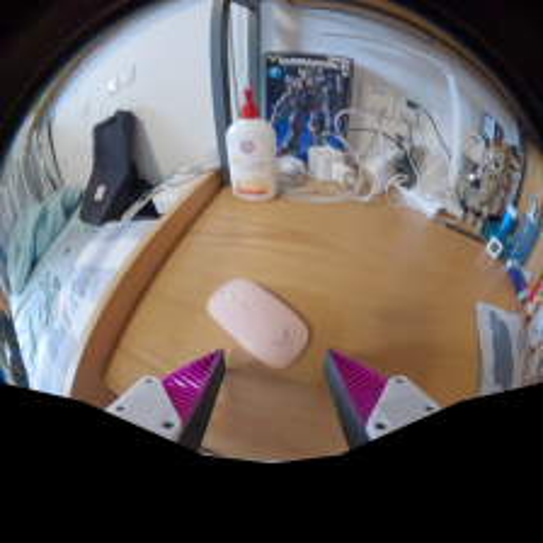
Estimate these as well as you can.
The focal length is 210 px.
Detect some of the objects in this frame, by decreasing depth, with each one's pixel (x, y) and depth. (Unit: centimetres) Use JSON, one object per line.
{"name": "white power adapter", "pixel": [321, 158], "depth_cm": 38.9}
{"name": "white power adapter", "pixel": [340, 173], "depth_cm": 38.6}
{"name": "white power strip", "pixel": [415, 197], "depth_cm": 35.5}
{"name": "white power adapter", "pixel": [372, 166], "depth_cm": 35.0}
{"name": "white lotion bottle", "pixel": [250, 141], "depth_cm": 28.1}
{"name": "pink computer mouse", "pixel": [265, 326], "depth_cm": 21.1}

